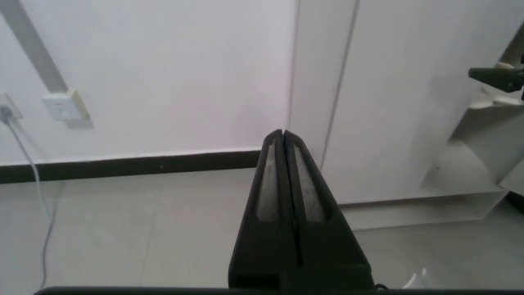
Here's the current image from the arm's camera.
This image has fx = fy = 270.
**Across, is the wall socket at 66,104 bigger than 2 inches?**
Yes

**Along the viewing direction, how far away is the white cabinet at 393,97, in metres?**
0.415

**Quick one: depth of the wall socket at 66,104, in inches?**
23.3

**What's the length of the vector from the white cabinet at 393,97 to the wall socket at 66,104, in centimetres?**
67.0

